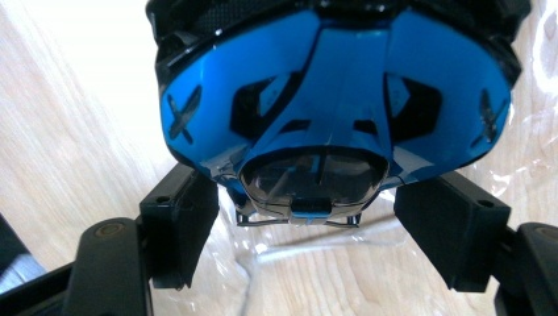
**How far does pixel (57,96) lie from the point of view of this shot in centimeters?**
18.2

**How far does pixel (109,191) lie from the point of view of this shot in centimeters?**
20.8

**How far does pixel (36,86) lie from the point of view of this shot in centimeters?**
17.9

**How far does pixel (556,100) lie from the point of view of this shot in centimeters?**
21.9

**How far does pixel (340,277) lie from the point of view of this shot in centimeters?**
26.0

